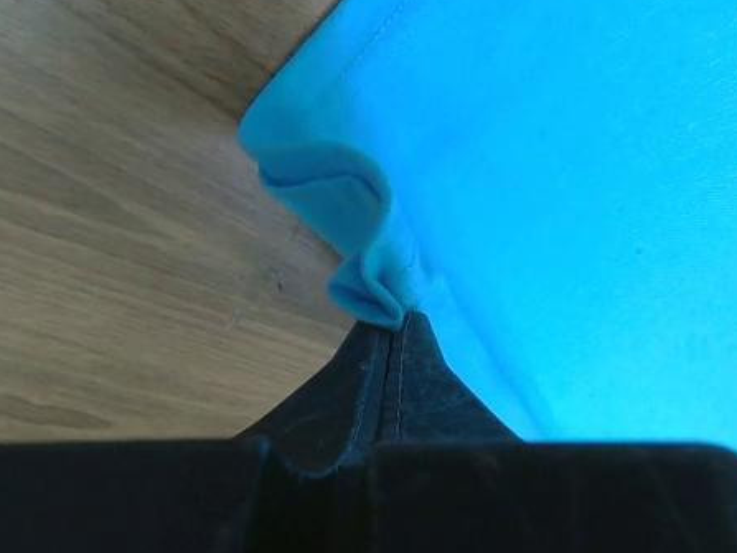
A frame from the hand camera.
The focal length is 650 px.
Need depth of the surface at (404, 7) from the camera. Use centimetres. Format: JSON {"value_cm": 15.0}
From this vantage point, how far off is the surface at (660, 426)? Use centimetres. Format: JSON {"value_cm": 31.9}
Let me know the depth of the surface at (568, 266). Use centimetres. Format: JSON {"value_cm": 22.2}
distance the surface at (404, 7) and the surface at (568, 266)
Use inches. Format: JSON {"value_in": 4.4}
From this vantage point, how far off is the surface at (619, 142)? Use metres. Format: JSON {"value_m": 0.192}
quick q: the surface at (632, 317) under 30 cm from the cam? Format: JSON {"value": true}
